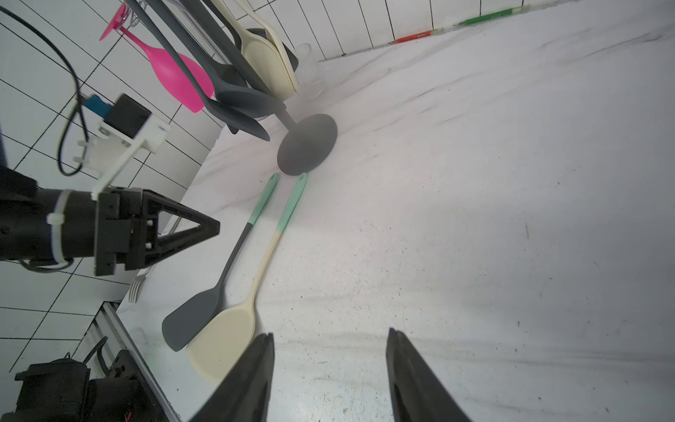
How far does the grey spatula at (193, 318) sit to either side of the jaws?
(1) right by 8.8 inches (2) left by 8.8 inches
(2)
Which side would I find the cream blade at (226, 339) on relative to my fingers, left or right?
(1) right (2) left
(2)
What's the camera's distance to the cream blade at (226, 339)?
(1) 14.2 inches (2) 8.8 inches
(1)
Determine if the end effector, advanced 5.5 inches along its pointing direction, would still be short of the grey spatula at (193, 318).
(1) No (2) Yes
(2)
